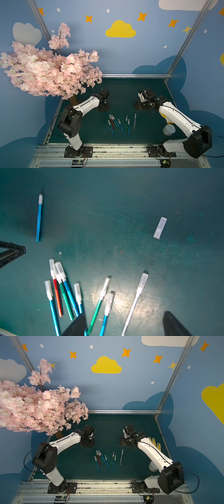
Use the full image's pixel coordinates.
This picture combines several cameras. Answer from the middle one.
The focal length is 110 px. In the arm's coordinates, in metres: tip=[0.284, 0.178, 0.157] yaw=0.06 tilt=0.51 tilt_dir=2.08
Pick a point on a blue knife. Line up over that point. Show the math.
Blue knife: pixel (78, 295)
Where the gripper would land: (138, 283)
Error right in the image ~ -0.147 m
Error up in the image ~ -0.035 m
Image right, in the arm's axes = (cos(yaw), sin(yaw)) = (cos(0.06), sin(0.06)) = (0.998, 0.060)
Image up, in the arm's axes = (-sin(yaw), cos(yaw)) = (-0.060, 0.998)
Move = error right * image right + error up * image up = -0.147 * (0.998, 0.060) + (-0.035) * (-0.060, 0.998) = (-0.145, -0.044) m
New position = tip + move = (0.284, 0.178) + (-0.145, -0.044) = (0.139, 0.134) m
Distance to move = sqrt((-0.145)**2 + (-0.044)**2) = 0.152 m
Already lined up (within 0.02 m)? 0.152 >= 0.02, so no
